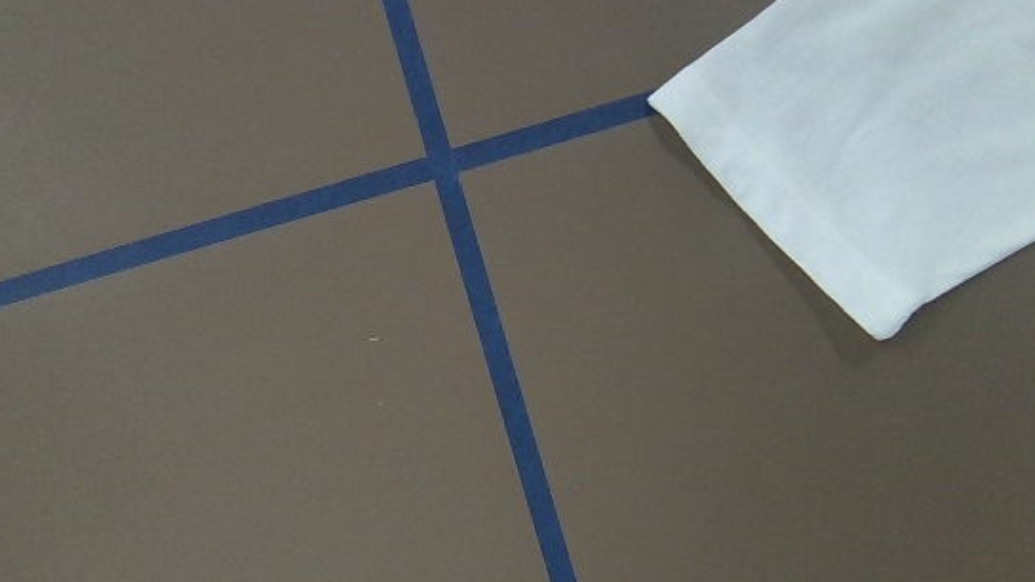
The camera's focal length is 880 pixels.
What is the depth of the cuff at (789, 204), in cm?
33.9
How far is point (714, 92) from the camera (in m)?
0.347
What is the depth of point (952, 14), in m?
0.346
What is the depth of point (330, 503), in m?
0.346
